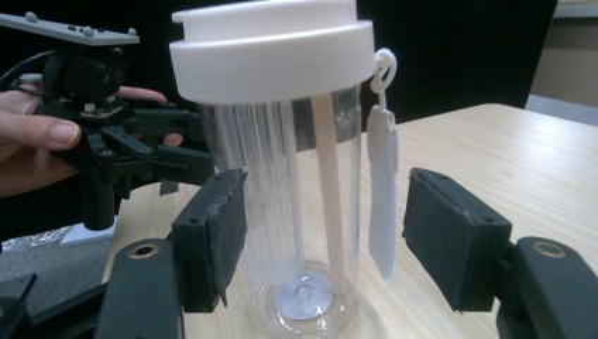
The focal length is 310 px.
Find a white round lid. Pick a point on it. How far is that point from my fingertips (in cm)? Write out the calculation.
Where the fingertips would meet: pixel (322, 187), depth ≈ 11.2 cm
White round lid: pixel (268, 51), depth ≈ 9.8 cm
Forward = object depth - fingertip depth = 9.8 - 11.2 = -1.4 cm
Right of the fingertips ≈ -1.8 cm
Down from the fingertips ≈ -4.4 cm
Straight-line distance = √(forward² + right² + down²) = √((-1.4)² + (-1.8)² + (-4.4)²) = 5.0 cm
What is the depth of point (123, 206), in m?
0.33
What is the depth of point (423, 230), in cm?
8.9
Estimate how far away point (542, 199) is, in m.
0.28
